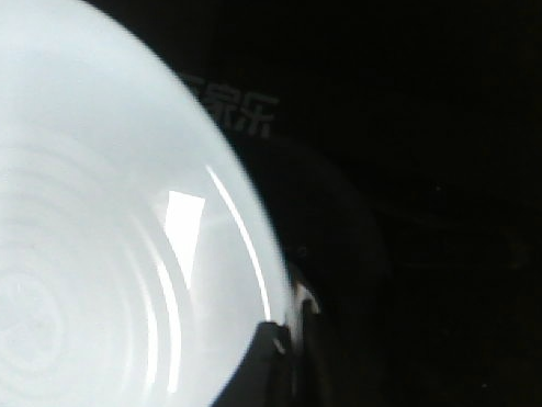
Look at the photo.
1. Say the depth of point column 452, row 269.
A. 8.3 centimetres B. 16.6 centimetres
B
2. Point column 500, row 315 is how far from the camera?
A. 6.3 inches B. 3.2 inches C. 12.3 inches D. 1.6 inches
A
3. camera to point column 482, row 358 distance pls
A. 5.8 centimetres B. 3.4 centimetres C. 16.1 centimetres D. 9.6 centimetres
C
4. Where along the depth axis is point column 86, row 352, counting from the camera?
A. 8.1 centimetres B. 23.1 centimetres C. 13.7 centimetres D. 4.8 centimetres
C
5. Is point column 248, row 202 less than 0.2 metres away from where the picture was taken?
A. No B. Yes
B
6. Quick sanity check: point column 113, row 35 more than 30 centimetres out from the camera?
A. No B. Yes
A
